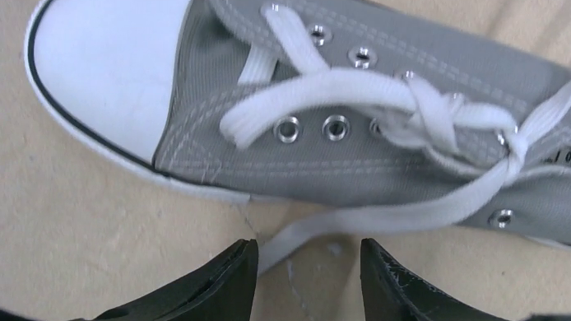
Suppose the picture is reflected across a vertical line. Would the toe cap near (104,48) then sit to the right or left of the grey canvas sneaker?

right

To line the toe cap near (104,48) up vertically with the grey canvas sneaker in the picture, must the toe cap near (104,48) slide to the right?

yes

